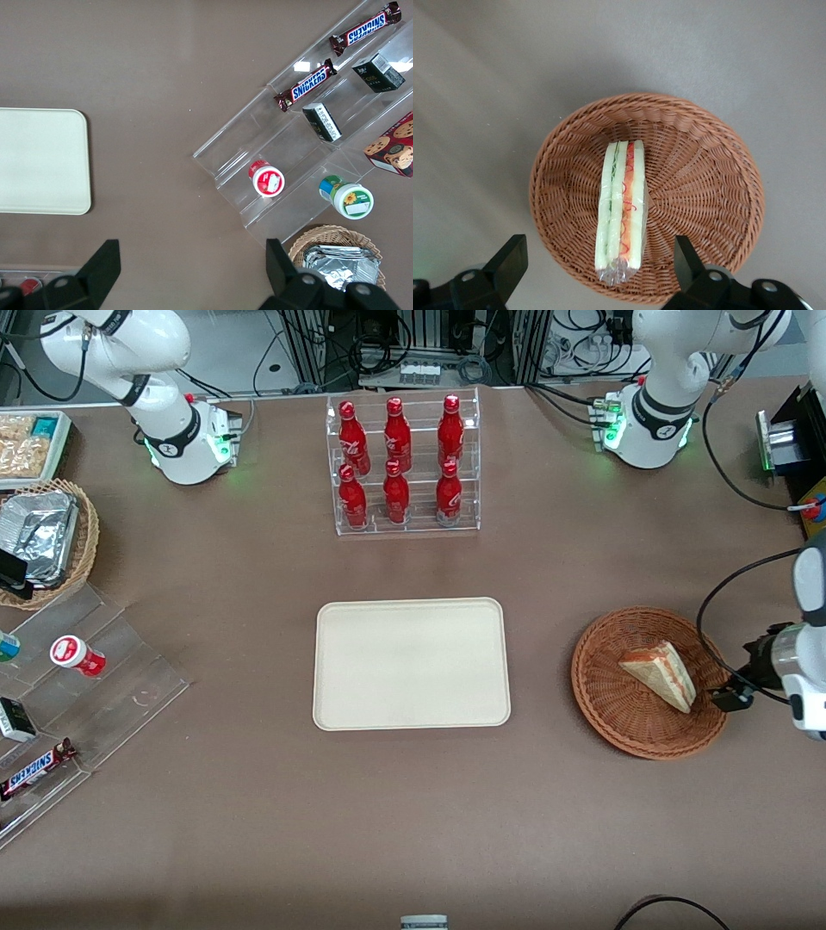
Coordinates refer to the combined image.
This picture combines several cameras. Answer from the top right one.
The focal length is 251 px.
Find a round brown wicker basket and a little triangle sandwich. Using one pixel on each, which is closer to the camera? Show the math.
Round brown wicker basket: at (703, 156), depth ~ 32.3 cm
Little triangle sandwich: at (621, 209), depth ~ 27.5 cm
Compare the depths: 27.5 < 32.3
Closer to the camera: little triangle sandwich
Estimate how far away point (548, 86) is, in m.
0.34
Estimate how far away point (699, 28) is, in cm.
29.3
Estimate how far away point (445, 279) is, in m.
0.47
